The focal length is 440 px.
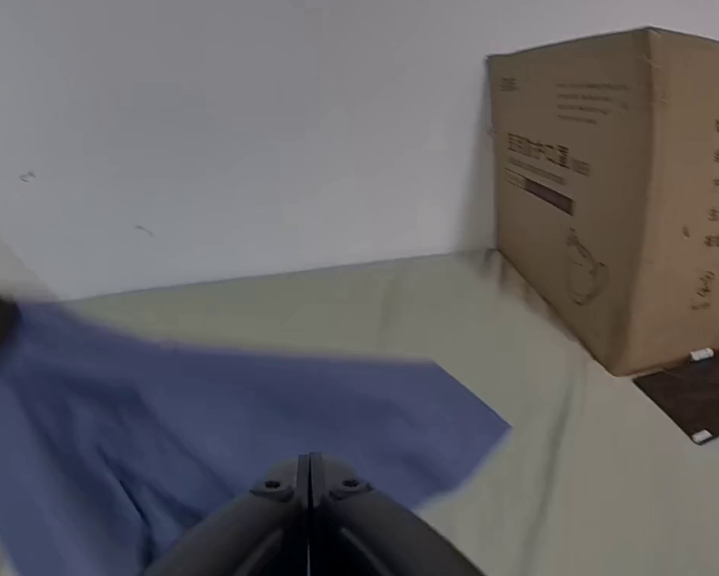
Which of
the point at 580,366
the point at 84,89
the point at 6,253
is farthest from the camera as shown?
the point at 6,253

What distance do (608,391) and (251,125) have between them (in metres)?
0.92

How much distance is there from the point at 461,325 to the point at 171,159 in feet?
2.58

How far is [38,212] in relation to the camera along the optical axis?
999 mm

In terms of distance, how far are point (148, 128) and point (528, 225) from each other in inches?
36.53

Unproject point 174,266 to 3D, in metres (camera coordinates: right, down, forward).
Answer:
(-0.496, -0.059, 1.104)

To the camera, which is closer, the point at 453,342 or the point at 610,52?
the point at 610,52

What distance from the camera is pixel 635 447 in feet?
1.51

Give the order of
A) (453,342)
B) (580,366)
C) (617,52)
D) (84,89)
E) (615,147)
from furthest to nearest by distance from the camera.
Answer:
(84,89), (453,342), (580,366), (615,147), (617,52)

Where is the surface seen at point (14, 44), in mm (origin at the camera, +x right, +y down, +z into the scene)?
(-912, -668, 801)

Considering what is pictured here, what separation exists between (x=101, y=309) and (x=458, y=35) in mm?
1139

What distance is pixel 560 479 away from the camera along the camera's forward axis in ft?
1.45

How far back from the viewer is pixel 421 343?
74.0cm

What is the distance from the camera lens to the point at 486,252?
111.2 cm

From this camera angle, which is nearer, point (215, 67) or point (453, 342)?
point (453, 342)

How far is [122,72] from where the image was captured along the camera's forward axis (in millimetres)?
888

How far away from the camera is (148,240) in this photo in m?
1.07

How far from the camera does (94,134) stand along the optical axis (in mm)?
940

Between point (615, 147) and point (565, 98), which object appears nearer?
point (615, 147)

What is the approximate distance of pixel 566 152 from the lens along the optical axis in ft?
2.27

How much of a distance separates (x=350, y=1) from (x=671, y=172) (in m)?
0.78

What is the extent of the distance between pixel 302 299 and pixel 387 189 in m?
0.36

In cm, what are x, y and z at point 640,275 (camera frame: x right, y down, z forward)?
(39.7, -1.6, 53.8)
